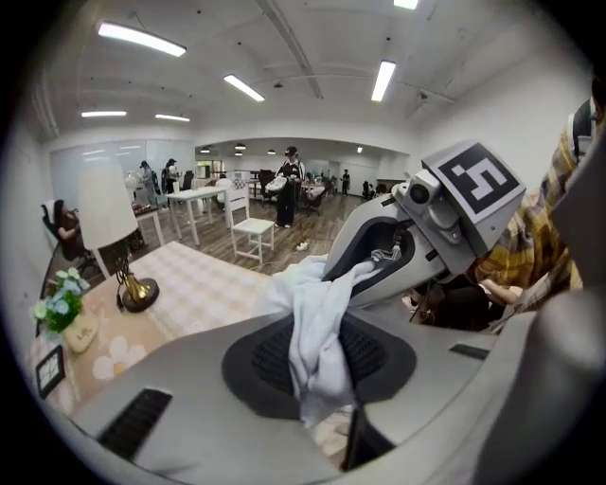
> what depth is the spot at <404, 241> at
approximately 12 cm
> What is the direct line distance between the spot at <347, 139> and the spot at <294, 115>?
approximately 167 cm
> What's the z-distance of the spot at <347, 139> from the camera?
approximately 331 cm
> Distance from camera: which is greater, the spot at <244, 309> or the spot at <379, 145>?
the spot at <379, 145>
> Let me know the depth of the spot at <294, 115>.
approximately 324 cm
